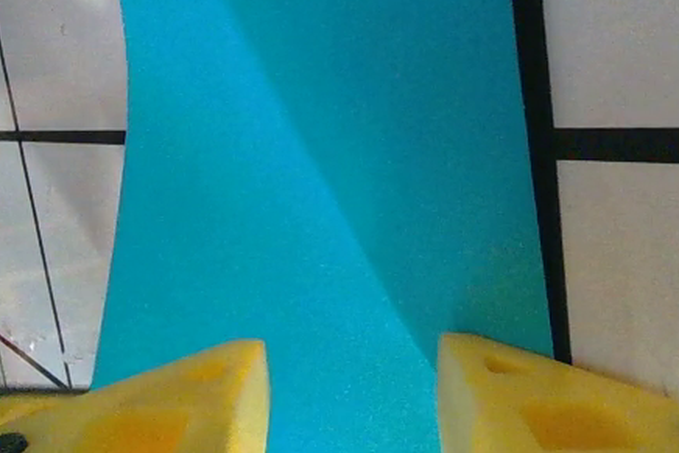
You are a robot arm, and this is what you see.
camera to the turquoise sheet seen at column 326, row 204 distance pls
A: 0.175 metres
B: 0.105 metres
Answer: B: 0.105 metres
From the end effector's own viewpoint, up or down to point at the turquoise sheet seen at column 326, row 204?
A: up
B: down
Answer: A: up
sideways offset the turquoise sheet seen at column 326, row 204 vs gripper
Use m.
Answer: left 0.004 metres
